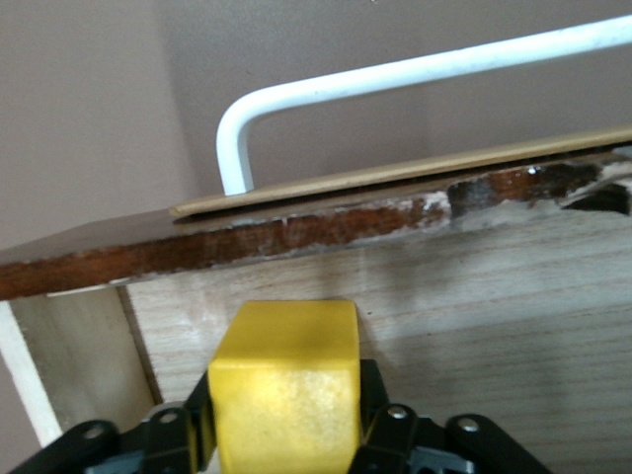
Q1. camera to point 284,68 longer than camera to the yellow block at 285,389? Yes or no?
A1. Yes.

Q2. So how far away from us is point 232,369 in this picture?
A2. About 0.123 m.

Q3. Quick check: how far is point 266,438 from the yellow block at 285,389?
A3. About 0.020 m.

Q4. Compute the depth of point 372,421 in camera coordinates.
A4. About 0.116 m.

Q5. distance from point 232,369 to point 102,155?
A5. About 0.213 m.

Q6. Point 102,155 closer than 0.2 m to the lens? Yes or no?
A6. No.

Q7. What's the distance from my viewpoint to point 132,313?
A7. About 0.169 m.

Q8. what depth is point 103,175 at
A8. About 0.269 m.

